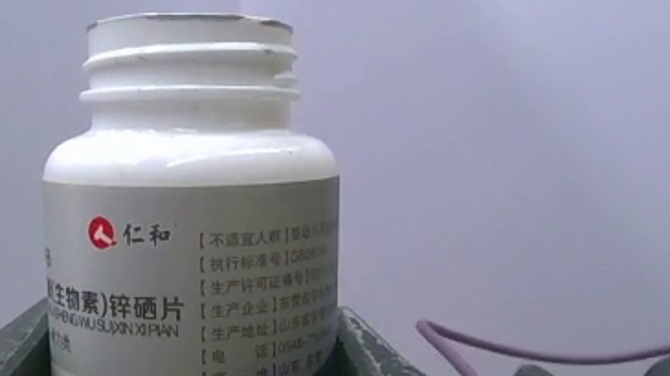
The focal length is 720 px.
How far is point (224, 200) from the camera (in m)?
0.104
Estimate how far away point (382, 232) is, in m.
0.909
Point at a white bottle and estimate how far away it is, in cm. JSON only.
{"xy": [193, 211], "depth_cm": 10.3}
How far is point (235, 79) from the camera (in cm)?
11.0
